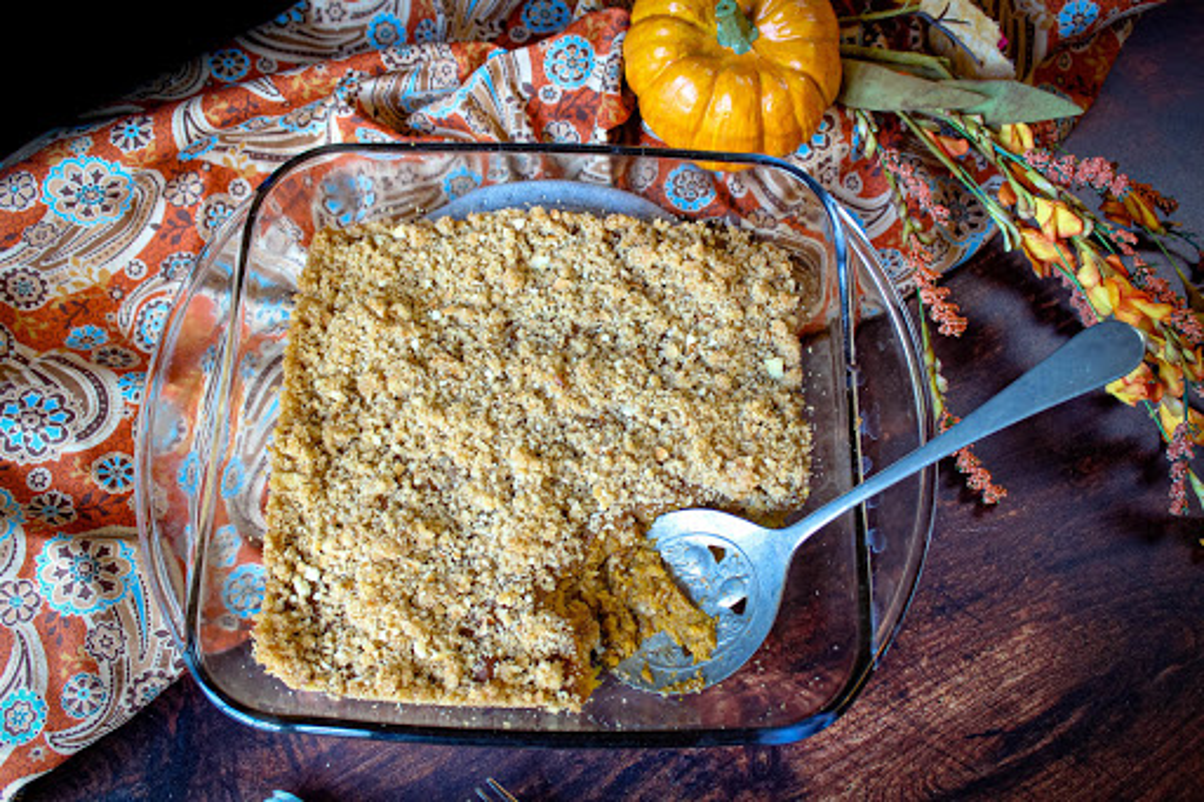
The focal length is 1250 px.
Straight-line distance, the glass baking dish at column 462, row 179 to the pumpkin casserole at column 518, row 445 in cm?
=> Approximately 10.5 centimeters.
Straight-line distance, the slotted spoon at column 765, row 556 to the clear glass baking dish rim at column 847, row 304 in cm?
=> Approximately 9.1 centimeters.
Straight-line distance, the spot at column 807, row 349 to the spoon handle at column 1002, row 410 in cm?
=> Approximately 7.3 centimeters.
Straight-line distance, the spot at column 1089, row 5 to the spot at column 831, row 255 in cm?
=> Approximately 13.7 centimeters.
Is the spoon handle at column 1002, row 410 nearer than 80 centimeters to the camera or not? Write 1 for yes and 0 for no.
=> 1
